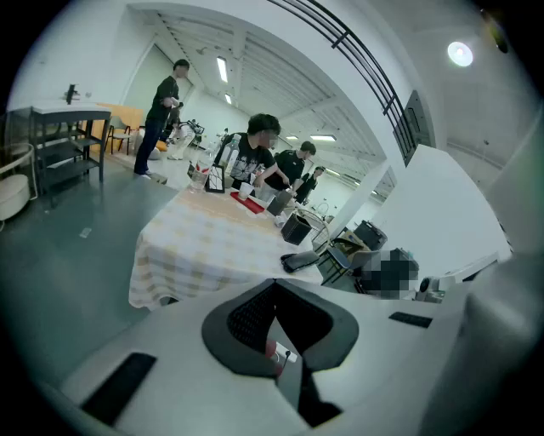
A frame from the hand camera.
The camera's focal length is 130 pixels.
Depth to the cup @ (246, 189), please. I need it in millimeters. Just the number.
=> 675
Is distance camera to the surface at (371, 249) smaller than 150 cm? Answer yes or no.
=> no
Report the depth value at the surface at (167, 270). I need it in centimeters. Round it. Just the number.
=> 25
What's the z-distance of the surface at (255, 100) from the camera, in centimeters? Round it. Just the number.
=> 322
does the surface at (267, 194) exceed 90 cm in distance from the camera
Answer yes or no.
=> yes
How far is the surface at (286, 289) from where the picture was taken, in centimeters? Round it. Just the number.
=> 9
